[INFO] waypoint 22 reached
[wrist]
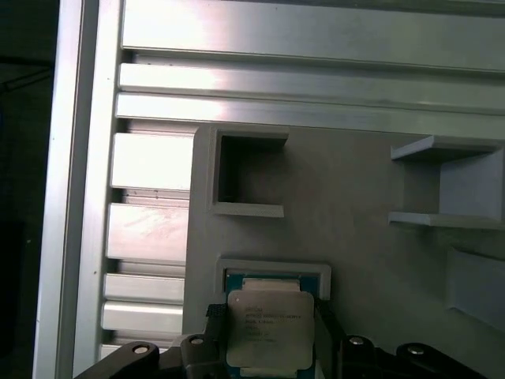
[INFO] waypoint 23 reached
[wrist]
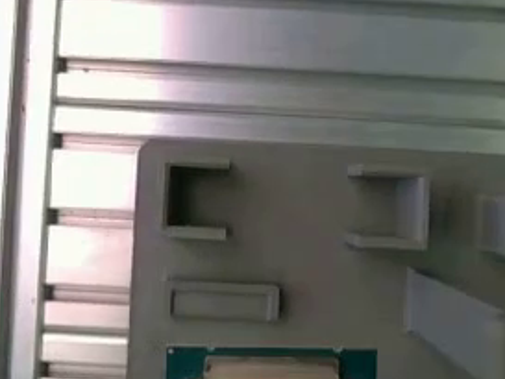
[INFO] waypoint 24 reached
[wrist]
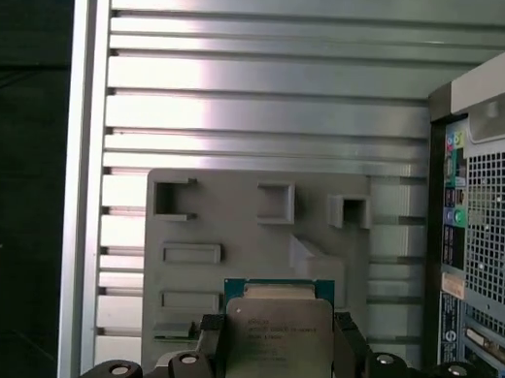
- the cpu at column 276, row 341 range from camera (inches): 6
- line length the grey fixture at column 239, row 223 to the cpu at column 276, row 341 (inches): 9
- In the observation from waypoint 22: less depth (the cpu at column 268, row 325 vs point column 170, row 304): cpu at column 268, row 325
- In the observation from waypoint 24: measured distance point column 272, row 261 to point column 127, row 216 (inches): 6
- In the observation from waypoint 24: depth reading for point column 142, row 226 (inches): 15
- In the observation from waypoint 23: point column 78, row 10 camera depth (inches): 15
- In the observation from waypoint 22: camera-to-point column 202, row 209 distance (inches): 7
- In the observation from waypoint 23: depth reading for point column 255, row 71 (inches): 15
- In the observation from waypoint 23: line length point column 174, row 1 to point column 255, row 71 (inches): 2
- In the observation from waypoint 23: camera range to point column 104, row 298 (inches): 15
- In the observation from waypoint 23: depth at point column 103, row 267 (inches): 15
